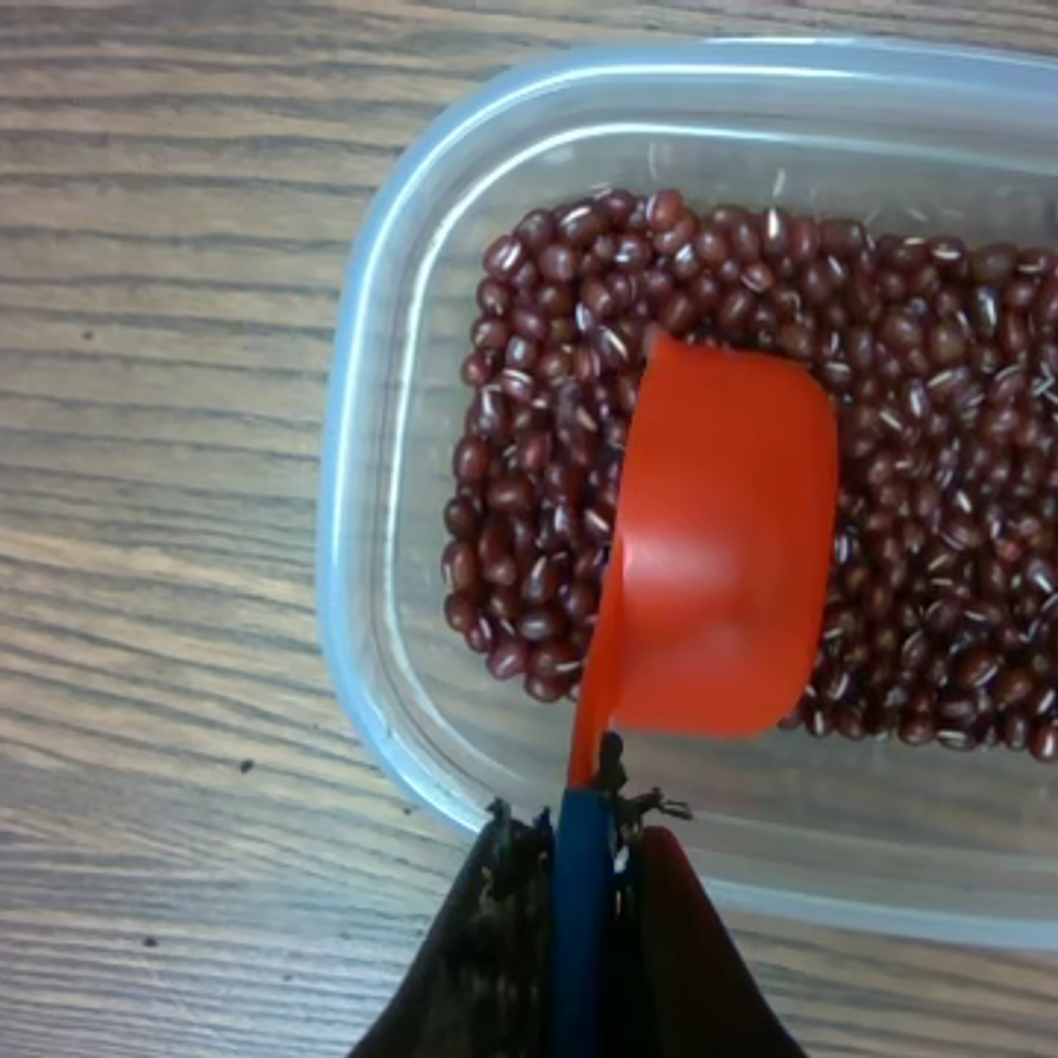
Q1. What's the scoop's width? In cm, please.
A1. 3.1

Q2. From end to end, how long is the scoop? In cm, please.
A2. 5.6

